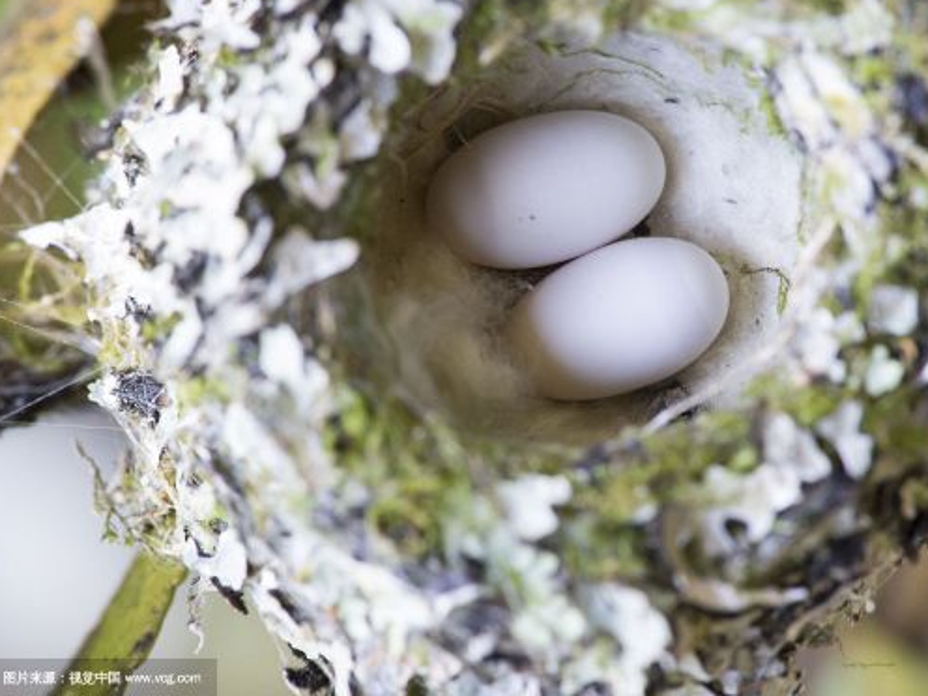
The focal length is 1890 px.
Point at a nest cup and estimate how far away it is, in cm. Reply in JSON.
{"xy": [691, 206], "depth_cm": 10.5}
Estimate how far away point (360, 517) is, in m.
0.086
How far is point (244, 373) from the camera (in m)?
0.087
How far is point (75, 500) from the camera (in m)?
0.111
